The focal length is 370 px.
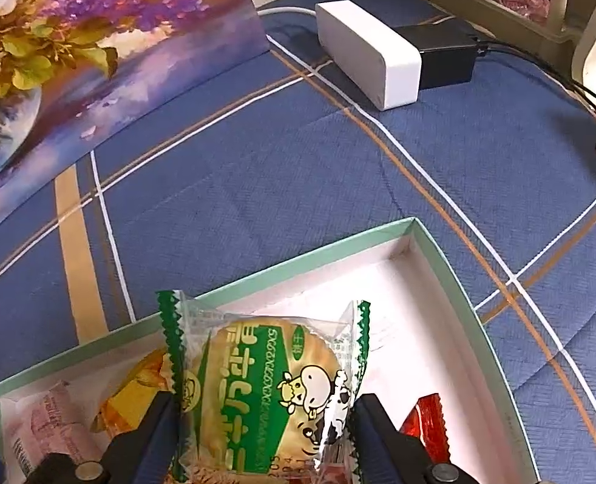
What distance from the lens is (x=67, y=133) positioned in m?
0.280

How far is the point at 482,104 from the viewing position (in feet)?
0.813

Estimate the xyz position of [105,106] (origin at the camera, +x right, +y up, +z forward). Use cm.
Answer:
(-16.4, 12.7, 28.4)

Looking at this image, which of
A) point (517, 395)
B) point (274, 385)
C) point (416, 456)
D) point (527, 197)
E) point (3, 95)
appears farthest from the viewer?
point (3, 95)

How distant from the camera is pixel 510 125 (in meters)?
0.234

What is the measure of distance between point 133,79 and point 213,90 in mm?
72

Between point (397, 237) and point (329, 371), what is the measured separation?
0.326 ft

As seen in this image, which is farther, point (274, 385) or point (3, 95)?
point (3, 95)

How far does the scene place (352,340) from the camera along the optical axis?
0.356 feet

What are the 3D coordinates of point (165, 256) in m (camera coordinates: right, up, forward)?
(-0.083, -0.008, 0.225)

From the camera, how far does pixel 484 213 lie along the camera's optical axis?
0.203 meters

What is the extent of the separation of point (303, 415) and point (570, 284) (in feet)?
0.581

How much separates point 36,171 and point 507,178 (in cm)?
38.4

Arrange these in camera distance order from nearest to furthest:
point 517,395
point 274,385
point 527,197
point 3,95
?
1. point 274,385
2. point 517,395
3. point 527,197
4. point 3,95

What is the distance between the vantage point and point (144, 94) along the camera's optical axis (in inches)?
11.65

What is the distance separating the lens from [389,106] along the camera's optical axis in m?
0.249

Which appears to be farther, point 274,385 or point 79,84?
point 79,84

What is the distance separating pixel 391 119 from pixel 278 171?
90 millimetres

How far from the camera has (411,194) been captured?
217 mm

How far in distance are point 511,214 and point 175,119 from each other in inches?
10.39

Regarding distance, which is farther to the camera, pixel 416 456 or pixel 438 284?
pixel 438 284

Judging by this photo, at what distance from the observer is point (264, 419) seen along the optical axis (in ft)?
0.307

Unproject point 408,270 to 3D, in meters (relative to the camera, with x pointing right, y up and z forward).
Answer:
(0.058, -0.013, 0.189)
